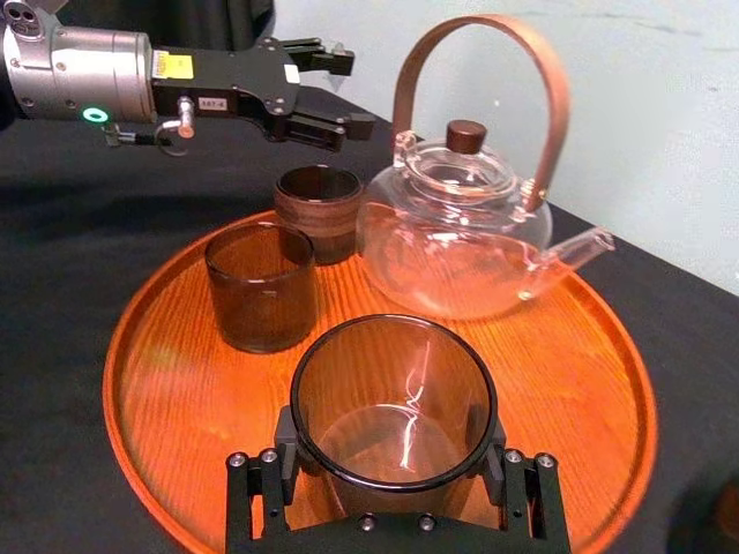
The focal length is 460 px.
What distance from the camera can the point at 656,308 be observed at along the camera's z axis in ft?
1.16

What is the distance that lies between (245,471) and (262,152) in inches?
19.04

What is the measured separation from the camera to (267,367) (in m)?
0.28

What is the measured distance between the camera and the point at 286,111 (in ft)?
1.03

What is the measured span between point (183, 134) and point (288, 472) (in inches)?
9.55

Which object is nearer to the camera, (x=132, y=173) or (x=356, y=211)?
(x=356, y=211)

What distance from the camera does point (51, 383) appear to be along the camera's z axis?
0.890 feet

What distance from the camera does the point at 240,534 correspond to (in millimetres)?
132

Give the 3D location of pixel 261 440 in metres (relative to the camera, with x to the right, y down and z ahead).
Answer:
(-0.059, 0.084, 0.243)

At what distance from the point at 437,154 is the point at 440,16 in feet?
1.15

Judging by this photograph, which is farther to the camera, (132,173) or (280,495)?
(132,173)

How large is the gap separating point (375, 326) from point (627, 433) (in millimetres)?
175

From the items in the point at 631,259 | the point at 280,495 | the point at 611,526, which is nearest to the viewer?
the point at 280,495

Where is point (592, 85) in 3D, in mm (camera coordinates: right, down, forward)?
(215, -193, 439)

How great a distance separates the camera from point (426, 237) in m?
0.31

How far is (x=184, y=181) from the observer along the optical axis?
49.3 cm

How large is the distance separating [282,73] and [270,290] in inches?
6.79

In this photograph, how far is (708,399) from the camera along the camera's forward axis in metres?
0.28

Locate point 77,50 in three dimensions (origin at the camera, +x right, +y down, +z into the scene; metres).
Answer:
(-0.188, -0.150, 0.288)

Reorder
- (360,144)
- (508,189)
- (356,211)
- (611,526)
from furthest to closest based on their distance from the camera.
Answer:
(360,144) → (356,211) → (508,189) → (611,526)

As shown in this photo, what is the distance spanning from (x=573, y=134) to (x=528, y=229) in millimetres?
234

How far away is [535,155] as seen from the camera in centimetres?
51.7

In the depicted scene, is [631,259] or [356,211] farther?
[631,259]
